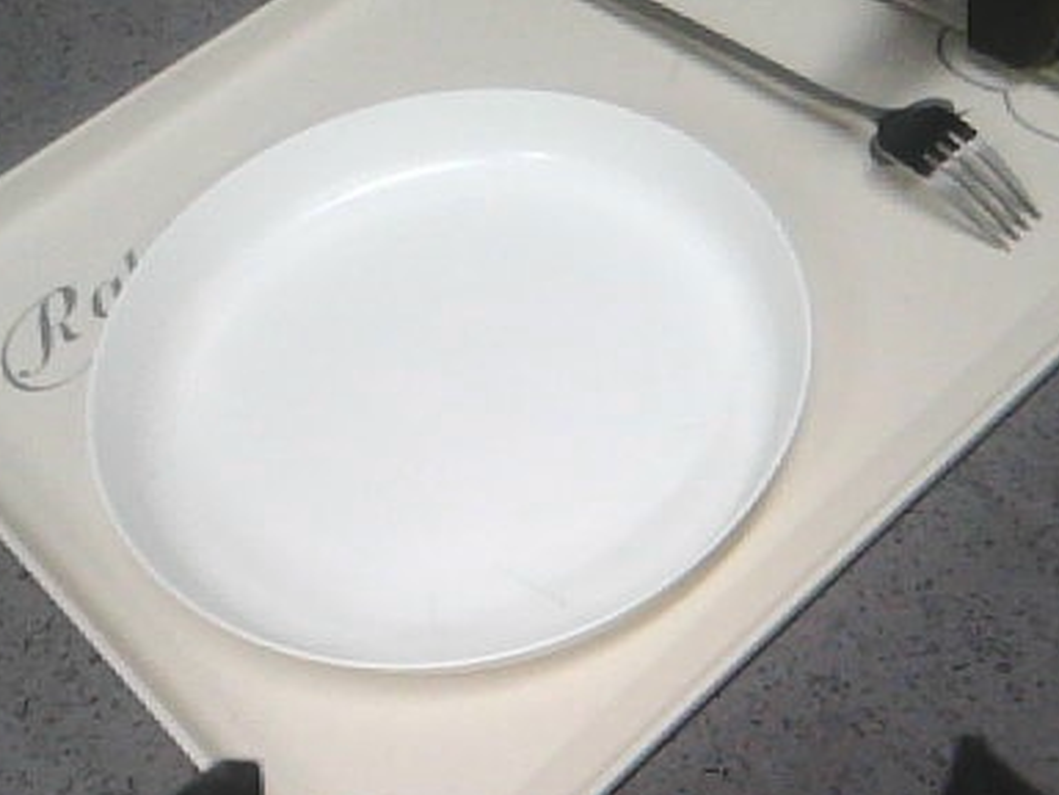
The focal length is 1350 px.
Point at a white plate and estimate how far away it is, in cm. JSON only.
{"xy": [448, 379], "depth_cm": 36.4}
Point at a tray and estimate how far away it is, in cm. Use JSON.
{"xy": [417, 790], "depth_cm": 30.5}
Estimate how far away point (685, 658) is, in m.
0.316
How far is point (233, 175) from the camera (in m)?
0.386
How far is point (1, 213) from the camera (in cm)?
40.7
